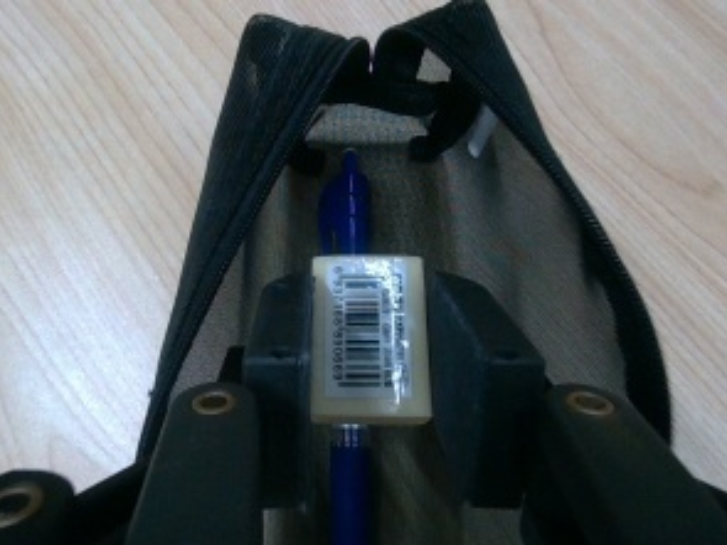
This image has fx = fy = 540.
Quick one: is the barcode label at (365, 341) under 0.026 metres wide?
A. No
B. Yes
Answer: B.
